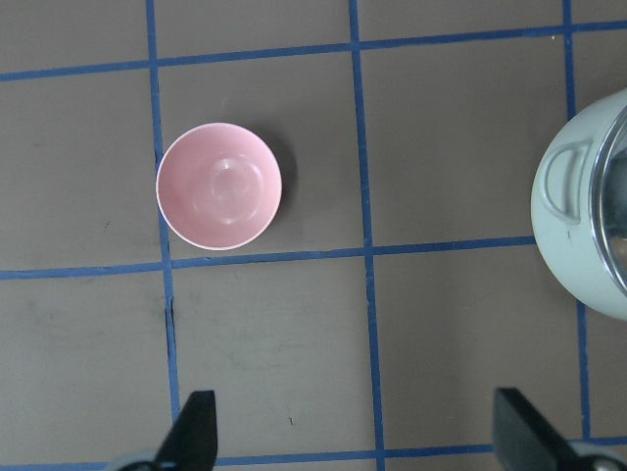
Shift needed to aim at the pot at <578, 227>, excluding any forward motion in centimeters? right by 22.5 and up by 4.0
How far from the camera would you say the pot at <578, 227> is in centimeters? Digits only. 40.9
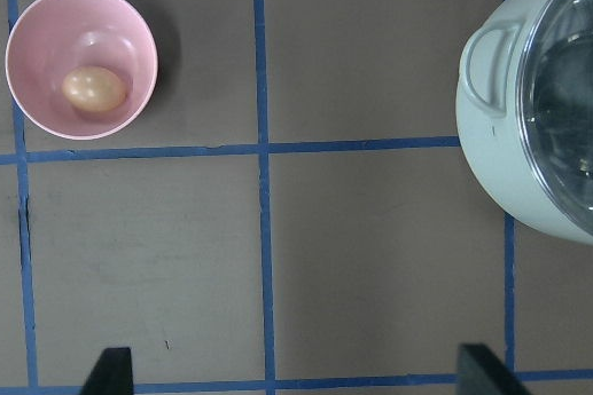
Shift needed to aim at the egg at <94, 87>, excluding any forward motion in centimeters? left by 15.4 and up by 9.6
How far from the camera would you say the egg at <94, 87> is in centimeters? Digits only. 48.5
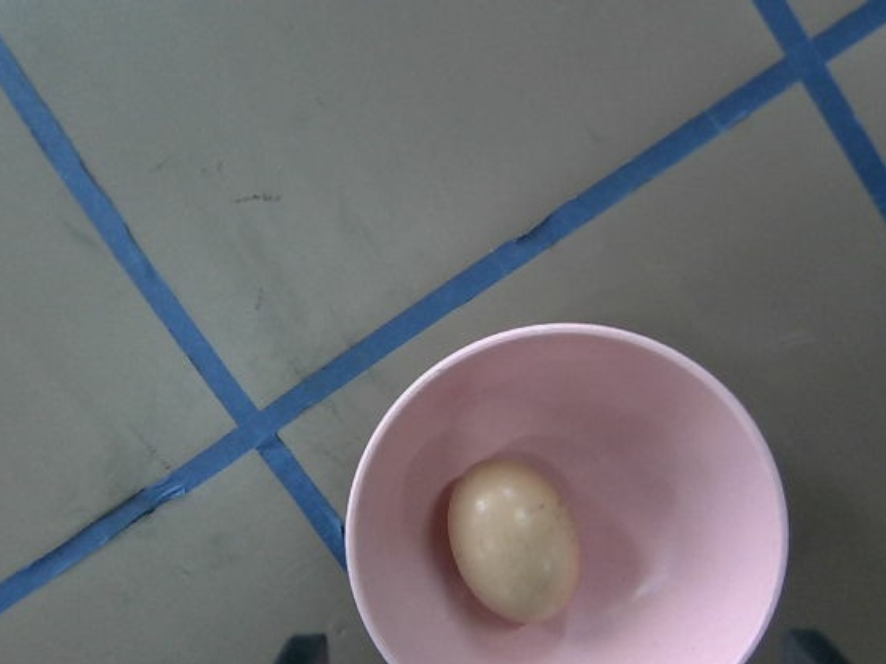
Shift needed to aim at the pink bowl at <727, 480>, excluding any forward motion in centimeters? right by 6.3 and up by 1.9
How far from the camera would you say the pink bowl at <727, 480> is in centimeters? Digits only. 23.7
